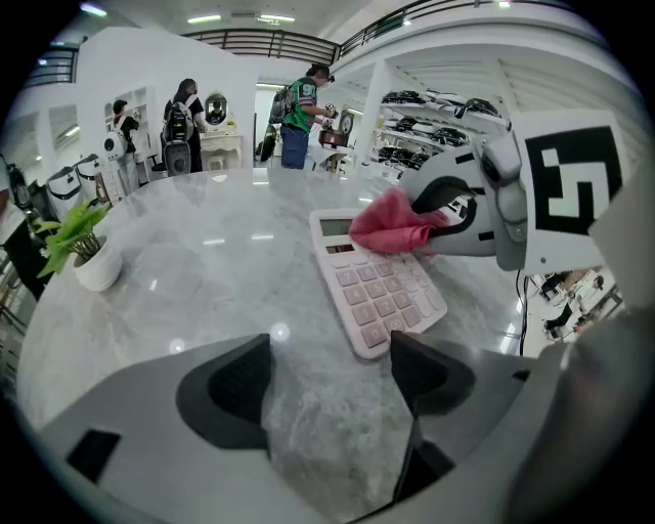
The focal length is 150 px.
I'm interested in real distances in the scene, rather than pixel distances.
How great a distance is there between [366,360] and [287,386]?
5.9cm

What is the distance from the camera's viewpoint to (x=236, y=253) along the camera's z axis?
0.506 feet

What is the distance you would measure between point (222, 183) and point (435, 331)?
0.48 metres

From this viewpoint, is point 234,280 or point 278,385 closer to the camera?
point 278,385

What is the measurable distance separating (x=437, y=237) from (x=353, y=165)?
2.82 m

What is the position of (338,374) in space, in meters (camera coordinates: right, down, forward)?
(0.005, 0.078, 0.092)

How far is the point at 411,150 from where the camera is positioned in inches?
66.66

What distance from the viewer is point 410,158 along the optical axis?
5.468 ft

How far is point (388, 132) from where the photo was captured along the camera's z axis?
5.854 ft

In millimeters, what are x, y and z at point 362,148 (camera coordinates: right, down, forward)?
(521, -1846, 2204)

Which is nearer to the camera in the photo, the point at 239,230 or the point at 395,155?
the point at 239,230

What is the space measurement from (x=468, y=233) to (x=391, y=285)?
8.1cm

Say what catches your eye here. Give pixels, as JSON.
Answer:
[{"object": "table", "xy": [175, 287]}]

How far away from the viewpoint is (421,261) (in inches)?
8.40

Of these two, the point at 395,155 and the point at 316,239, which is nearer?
the point at 316,239

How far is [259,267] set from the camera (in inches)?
5.79

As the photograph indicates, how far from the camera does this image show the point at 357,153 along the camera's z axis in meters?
2.30

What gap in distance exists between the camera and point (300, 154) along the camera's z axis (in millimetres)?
1427
